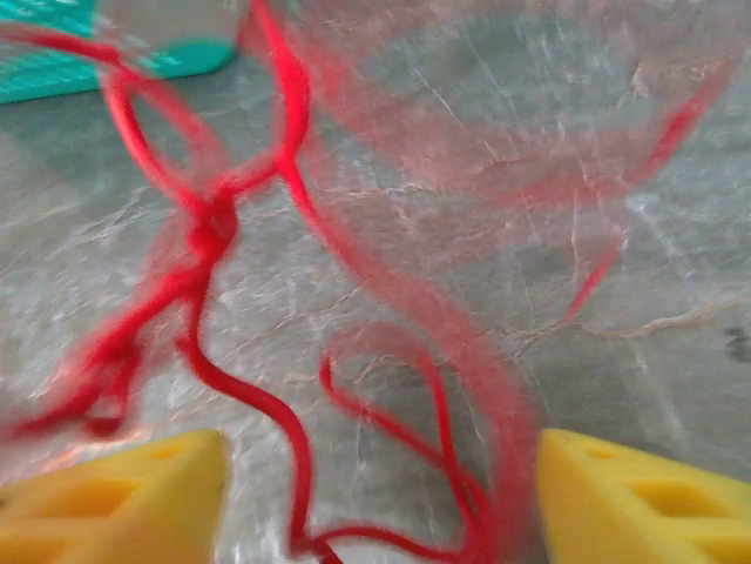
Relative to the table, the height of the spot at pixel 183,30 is 2.7 cm.
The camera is 12.7 cm above the table.
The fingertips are 3.4 cm off the table.
